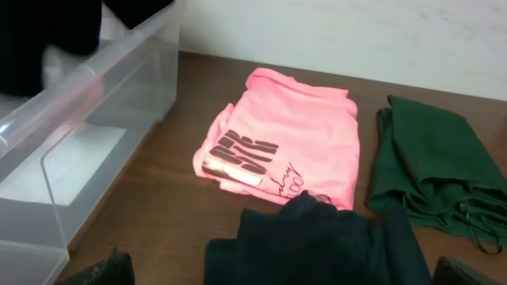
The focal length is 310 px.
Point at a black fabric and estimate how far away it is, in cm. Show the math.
Pixel: (318, 275)
Opposite edges: (206, 264), (425, 264)
Span in pixels = 425 - 206 = 219 px
Real span ≈ 17.6 cm
Distance from the camera = focal length * real span / span in pixels = 310 * 17.6 / 219 = 24.9 cm
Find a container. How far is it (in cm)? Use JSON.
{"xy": [127, 88], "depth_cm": 27.5}
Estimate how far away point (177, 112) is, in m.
0.420
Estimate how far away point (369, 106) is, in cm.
52.4
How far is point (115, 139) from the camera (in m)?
0.286
